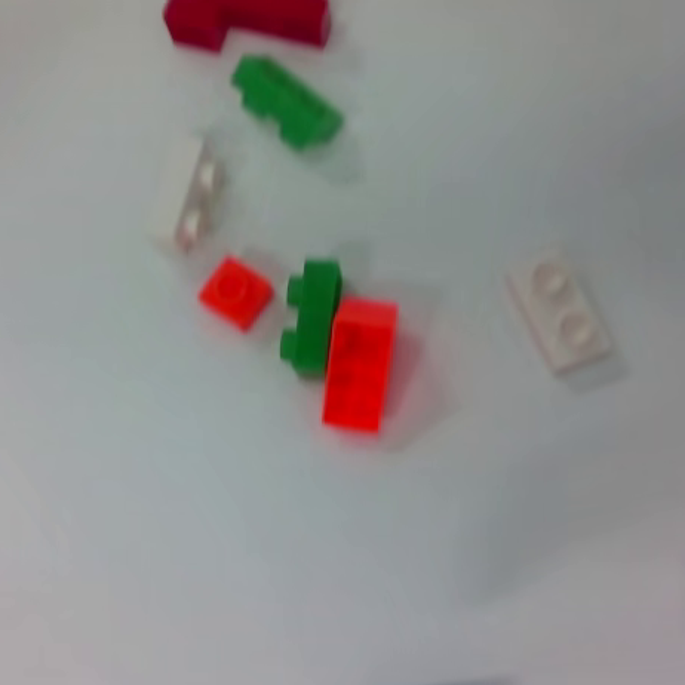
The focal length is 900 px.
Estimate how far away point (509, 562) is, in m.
0.237
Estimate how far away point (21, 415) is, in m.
0.261
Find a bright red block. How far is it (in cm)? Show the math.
Location: (363, 326)
Edge pixels: (350, 428), (367, 300)
Apparent size = sqrt((367 - 350)**2 + (428 - 300)**2) = 129 px
True size ~ 3.5 cm
Depth = focal length * true size / apparent size = 900 * 3.5 / 129 = 24.4 cm
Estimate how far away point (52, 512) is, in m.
0.254
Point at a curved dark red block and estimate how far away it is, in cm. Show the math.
Location: (205, 12)
Edge pixels: (165, 18), (329, 18)
Apparent size = 329 - 165 = 164 px
True size ~ 4.9 cm
Depth = focal length * true size / apparent size = 900 * 4.9 / 164 = 26.9 cm
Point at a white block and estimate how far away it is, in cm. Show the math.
Location: (568, 331)
Edge pixels: (529, 261), (585, 362)
Apparent size = sqrt((585 - 529)**2 + (362 - 261)**2) = 115 px
True size ~ 3.2 cm
Depth = focal length * true size / apparent size = 900 * 3.2 / 115 = 25.0 cm
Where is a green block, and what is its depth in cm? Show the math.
Location: (275, 94)
Edge pixels: (237, 66), (328, 140)
Apparent size = sqrt((328 - 237)**2 + (140 - 66)**2) = 117 px
True size ~ 3.4 cm
Depth = focal length * true size / apparent size = 900 * 3.4 / 117 = 26.2 cm
